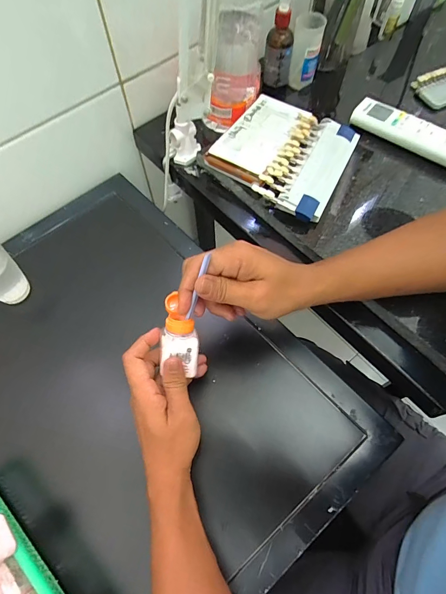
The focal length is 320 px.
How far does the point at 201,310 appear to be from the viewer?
0.335m

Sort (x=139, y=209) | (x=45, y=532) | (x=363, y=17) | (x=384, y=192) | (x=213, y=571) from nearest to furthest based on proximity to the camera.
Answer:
(x=213, y=571) < (x=45, y=532) < (x=384, y=192) < (x=139, y=209) < (x=363, y=17)

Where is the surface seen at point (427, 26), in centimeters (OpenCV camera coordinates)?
(43.4, -54.8, 79.8)

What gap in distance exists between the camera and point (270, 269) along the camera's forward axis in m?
0.312

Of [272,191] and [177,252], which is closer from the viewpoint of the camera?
[272,191]

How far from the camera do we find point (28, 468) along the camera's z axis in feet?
1.293

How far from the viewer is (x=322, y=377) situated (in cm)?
39.9

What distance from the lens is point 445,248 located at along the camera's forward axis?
339mm

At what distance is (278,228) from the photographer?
1.479 feet

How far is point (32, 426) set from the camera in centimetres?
46.7

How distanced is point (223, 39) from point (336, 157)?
0.222 m

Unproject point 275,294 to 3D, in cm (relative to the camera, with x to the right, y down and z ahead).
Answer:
(5.1, 0.5, 30.9)

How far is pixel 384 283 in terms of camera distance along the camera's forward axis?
0.345 m

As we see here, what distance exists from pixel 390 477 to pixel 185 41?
0.652 metres

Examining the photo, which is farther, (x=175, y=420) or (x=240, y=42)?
(x=240, y=42)

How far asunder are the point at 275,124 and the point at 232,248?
0.289 m

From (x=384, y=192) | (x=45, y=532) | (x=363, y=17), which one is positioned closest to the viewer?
(x=45, y=532)

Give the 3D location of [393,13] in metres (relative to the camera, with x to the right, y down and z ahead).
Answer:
(0.301, -0.479, 0.668)

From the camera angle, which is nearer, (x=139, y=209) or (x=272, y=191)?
(x=272, y=191)

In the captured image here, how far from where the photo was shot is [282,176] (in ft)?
1.491

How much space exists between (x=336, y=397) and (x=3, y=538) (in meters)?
0.382

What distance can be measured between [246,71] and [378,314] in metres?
0.404

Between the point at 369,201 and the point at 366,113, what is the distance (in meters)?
0.149
